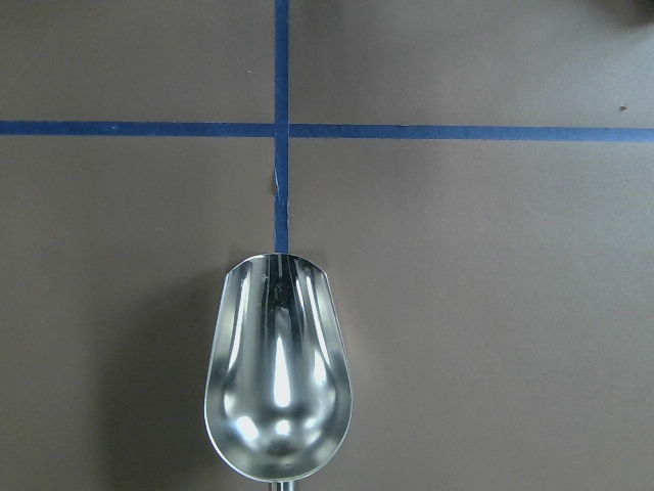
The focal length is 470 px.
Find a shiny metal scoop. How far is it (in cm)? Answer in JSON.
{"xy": [278, 398], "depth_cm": 32.0}
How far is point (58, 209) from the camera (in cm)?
33.2
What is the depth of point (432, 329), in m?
0.35
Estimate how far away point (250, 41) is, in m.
0.34
